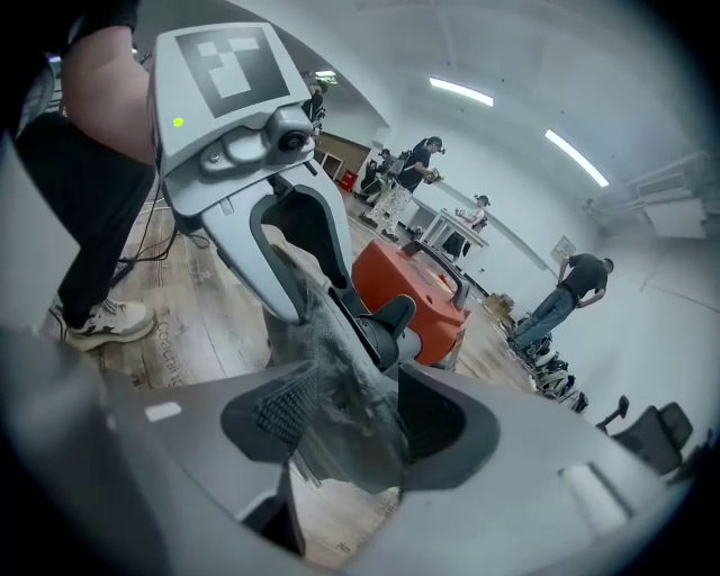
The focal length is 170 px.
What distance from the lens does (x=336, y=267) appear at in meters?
0.143

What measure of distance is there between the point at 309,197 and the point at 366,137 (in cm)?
582.4

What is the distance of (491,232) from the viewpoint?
3.310 m

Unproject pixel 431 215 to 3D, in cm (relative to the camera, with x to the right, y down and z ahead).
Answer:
(175.8, -159.7, 389.1)

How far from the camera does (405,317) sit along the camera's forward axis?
156mm

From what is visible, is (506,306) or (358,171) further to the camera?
(358,171)

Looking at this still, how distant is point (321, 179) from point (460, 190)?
183.34 inches

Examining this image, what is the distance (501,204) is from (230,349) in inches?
191.10

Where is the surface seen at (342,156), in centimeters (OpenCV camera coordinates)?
(-57.3, -391.8, 471.6)

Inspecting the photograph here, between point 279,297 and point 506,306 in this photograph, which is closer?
point 279,297

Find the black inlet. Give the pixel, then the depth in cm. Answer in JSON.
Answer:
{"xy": [388, 327], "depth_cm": 16.7}

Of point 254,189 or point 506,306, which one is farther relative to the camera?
point 506,306

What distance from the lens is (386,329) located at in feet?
0.550

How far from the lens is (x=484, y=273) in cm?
355.6

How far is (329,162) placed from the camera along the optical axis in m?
4.972

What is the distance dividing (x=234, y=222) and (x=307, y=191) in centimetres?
6.0

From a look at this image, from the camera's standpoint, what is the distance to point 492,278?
136.54 inches

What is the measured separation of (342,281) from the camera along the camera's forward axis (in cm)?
14.7
